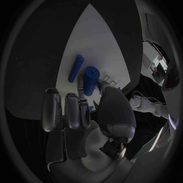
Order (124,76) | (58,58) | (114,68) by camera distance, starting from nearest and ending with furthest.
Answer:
(58,58) → (114,68) → (124,76)

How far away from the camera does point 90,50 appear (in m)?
0.09

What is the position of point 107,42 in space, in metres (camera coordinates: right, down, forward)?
(0.036, -0.080, 0.083)

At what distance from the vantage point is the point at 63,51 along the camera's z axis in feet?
0.23

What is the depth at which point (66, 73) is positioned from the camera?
0.336 feet

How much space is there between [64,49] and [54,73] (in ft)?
0.15

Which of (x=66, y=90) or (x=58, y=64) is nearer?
(x=58, y=64)

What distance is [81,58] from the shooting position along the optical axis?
8.1cm

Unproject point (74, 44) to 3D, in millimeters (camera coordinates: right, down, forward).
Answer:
(-26, -61, 69)

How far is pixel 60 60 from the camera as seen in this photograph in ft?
0.26

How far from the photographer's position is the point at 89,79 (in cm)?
10.1

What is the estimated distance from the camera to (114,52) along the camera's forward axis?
0.11 m

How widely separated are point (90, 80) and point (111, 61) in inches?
3.03

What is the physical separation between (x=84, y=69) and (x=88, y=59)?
0.071ft

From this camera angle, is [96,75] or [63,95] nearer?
[96,75]

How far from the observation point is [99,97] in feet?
0.90

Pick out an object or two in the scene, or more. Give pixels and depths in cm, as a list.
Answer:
- slimmer blue peg (75, 68): 8.7 cm
- short blue cylinder (91, 80): 10.2 cm

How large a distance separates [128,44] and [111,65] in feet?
0.23
